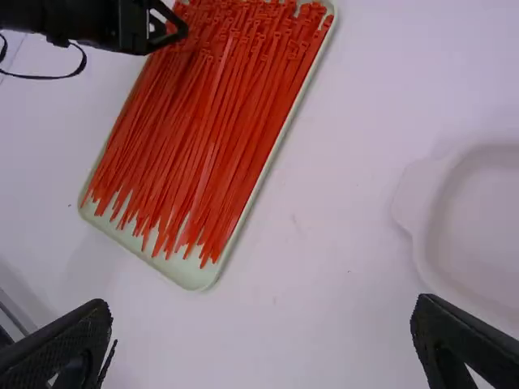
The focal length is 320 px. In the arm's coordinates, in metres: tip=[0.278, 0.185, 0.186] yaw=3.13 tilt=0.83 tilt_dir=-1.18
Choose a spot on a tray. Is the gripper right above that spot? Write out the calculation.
Tray: pixel (190, 276)
Where the gripper would land: (359, 300)
Gap right in the picture ≈ -0.183 m
Gap up in the picture ≈ 0.026 m
Picture right, in the arm's axes = (cos(yaw), sin(yaw)) = (cos(3.13), sin(3.13)) = (-1.000, 0.012)
Picture up, in the arm's axes = (-sin(yaw), cos(yaw)) = (-0.012, -1.000)
Move = gap right · picture right + gap up · picture up = -0.183 · (-1.000, 0.012) + 0.026 · (-0.012, -1.000) = (0.183, -0.028) m
New position = tip + move = (0.278, 0.185) + (0.183, -0.028) = (0.461, 0.157) m
Distance to move = √(0.183² + (-0.028)²) = 0.185 m
Lined up (within 0.02 m)? 0.185 ≥ 0.02, so no
